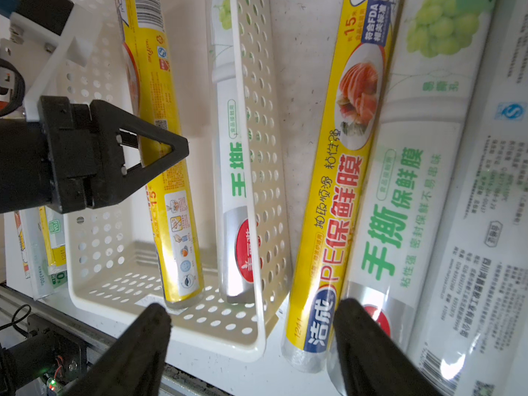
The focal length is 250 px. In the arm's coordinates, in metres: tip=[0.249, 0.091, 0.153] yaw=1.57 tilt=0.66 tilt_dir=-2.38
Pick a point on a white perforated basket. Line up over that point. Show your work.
White perforated basket: pixel (113, 269)
Spot straight below the gripper: (312, 248)
Offset right in the picture ≈ -0.254 m
Offset up in the picture ≈ -0.060 m
Picture right, in the arm's axes = (cos(yaw), sin(yaw)) = (cos(1.57), sin(1.57)) = (0.001, 1.000)
Picture up, in the arm's axes = (-sin(yaw), cos(yaw)) = (-1.000, 0.001)
Move = offset right × picture right + offset up × picture up = -0.254 × (0.001, 1.000) + (-0.060) × (-1.000, 0.001) = (0.060, -0.254) m
New position = tip + move = (0.249, 0.091) + (0.060, -0.254) = (0.309, -0.163) m
Distance to move = √(0.060² + (-0.254)²) = 0.261 m
Lined up before moving (within 0.02 m)? 0.261 ≥ 0.02, so no
